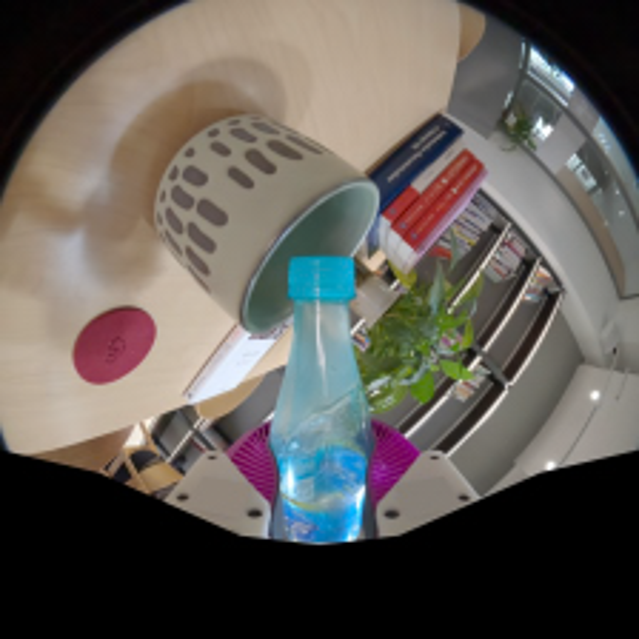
In the real scene, the spot at pixel (389, 275) and the spot at pixel (263, 152) are separated by 174 centimeters, point to point.
The picture puts the spot at pixel (389, 275) at a depth of 172 centimeters.
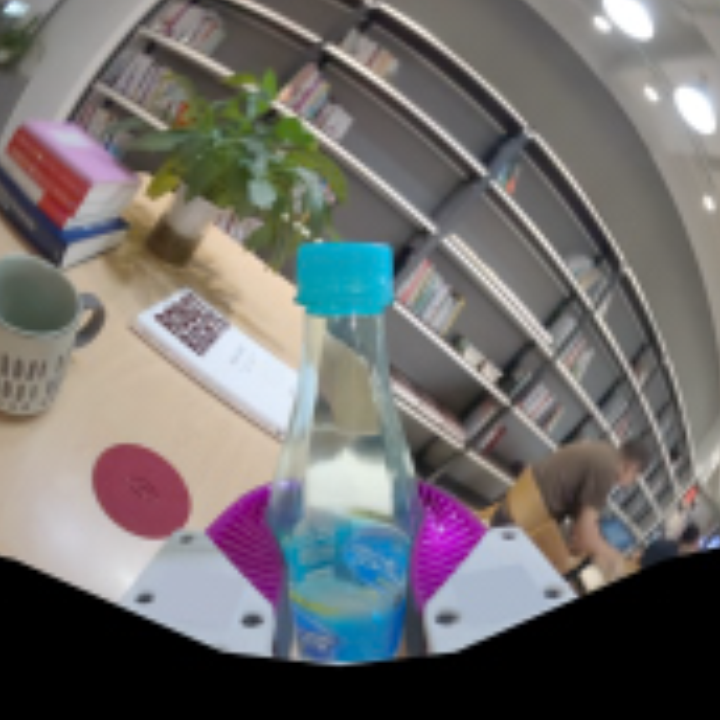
In the real scene, the spot at pixel (64, 533) and the spot at pixel (521, 378) are separated by 252 centimeters, point to point.
The picture puts the spot at pixel (600, 525) at a depth of 153 centimeters.
